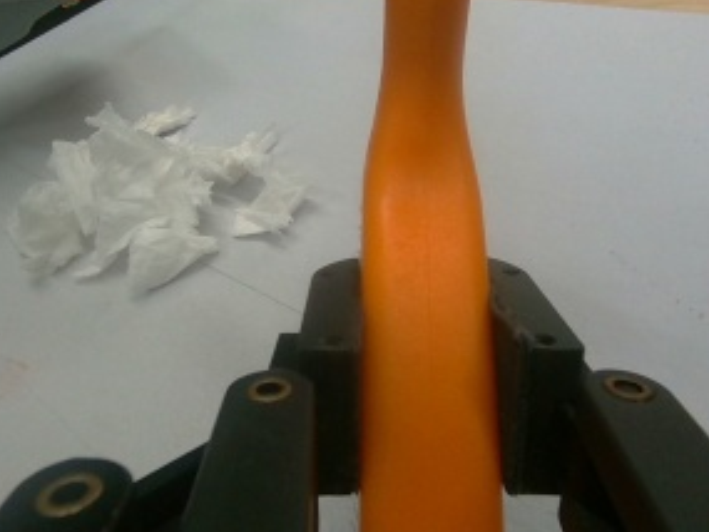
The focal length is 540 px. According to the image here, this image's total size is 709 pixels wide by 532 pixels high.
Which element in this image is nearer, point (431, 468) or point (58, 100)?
point (431, 468)

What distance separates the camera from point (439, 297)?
0.090m

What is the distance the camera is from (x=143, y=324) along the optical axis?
0.250 metres

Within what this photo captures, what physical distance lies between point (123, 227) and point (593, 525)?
25.6cm

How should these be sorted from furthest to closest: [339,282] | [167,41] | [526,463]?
1. [167,41]
2. [339,282]
3. [526,463]

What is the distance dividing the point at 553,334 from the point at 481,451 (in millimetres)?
21

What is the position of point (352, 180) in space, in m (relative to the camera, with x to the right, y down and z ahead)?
(-0.001, -0.046, 0.289)

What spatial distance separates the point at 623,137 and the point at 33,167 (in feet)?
1.207

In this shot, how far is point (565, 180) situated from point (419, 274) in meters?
0.192

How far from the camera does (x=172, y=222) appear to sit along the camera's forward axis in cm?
27.1

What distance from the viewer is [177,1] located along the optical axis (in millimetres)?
538

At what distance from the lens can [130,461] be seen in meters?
0.203

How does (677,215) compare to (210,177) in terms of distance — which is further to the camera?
(210,177)

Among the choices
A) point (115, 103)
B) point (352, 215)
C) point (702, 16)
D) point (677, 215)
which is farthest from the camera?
point (115, 103)

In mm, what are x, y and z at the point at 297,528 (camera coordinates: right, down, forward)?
(-5, 24, 49)

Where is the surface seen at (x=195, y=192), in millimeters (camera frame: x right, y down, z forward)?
(-80, -37, 276)

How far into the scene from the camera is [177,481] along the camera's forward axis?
6.6cm

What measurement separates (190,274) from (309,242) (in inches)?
2.39

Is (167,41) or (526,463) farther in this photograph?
(167,41)

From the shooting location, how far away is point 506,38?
14.06 inches

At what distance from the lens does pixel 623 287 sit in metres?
0.209

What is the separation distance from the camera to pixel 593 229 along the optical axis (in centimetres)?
23.2

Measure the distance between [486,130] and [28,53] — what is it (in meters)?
0.467
